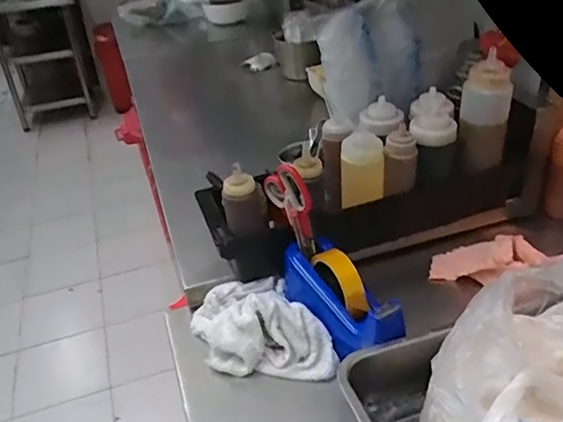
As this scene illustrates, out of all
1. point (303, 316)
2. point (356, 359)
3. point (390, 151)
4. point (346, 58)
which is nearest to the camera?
point (356, 359)

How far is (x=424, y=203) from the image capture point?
834 millimetres

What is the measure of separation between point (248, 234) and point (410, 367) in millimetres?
277

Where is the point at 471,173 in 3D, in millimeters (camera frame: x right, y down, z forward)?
(296, -59, 840)

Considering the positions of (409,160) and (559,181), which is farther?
(559,181)

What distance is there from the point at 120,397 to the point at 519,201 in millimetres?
1462

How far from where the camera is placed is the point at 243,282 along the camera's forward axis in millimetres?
786

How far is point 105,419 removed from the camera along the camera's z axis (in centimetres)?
174.4

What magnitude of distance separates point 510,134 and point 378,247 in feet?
0.873

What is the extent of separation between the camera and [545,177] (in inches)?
35.12

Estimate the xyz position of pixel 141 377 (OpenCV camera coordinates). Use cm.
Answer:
(-48.3, 57.5, 186.9)

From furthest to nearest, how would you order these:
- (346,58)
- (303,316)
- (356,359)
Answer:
(346,58), (303,316), (356,359)

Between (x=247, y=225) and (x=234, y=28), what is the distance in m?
1.837

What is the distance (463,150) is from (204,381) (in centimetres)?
50.1

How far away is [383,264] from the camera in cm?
85.3

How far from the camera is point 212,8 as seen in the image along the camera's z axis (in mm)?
2343

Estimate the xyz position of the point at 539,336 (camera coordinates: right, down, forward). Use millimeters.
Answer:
(251, 122, 525)

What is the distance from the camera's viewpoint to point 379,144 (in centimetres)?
77.9

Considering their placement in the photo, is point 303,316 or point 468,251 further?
point 468,251

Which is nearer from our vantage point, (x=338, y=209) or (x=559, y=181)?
(x=338, y=209)

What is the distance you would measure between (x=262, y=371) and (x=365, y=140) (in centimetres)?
34.9

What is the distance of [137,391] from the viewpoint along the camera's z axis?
1.818 m

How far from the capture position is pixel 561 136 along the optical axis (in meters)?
0.858
